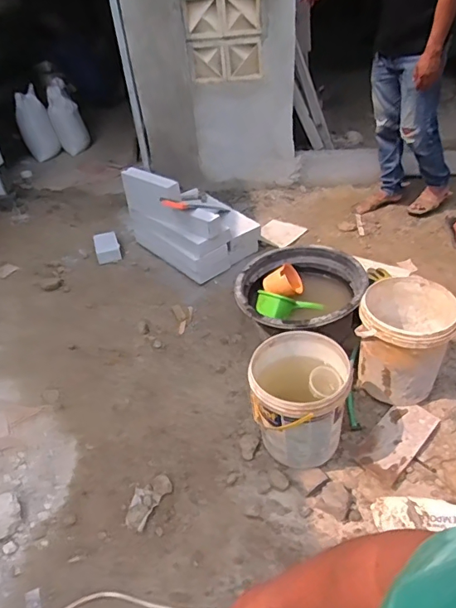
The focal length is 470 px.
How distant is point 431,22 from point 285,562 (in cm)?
205.1

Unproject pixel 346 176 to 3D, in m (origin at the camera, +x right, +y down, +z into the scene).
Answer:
(0.670, -0.727, 2.656)

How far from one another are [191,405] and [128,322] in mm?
534

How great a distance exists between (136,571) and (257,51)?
7.528 ft

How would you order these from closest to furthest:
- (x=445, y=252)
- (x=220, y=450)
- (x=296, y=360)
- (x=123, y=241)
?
(x=296, y=360), (x=220, y=450), (x=445, y=252), (x=123, y=241)

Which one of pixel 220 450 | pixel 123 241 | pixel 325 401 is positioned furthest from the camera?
pixel 123 241

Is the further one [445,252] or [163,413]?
[445,252]

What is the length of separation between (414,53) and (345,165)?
0.71m

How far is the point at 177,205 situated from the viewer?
6.899ft

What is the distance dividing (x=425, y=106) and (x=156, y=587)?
2143 millimetres

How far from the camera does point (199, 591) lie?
1.33 meters

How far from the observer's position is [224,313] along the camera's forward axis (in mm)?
2070

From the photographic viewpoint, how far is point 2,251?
253.9 cm

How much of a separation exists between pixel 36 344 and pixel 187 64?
1560mm

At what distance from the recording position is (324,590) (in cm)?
45.2

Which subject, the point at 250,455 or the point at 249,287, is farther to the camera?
the point at 249,287

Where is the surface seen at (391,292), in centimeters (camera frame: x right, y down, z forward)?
(59.0, -4.0, 168.1)

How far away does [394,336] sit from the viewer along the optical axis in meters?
1.43

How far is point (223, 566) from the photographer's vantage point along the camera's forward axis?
1374mm

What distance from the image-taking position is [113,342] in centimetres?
199.0

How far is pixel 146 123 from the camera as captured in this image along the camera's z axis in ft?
8.43

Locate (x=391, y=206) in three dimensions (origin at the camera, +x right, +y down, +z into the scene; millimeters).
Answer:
(896, -533, 2555)

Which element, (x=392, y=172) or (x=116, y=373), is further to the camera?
(x=392, y=172)
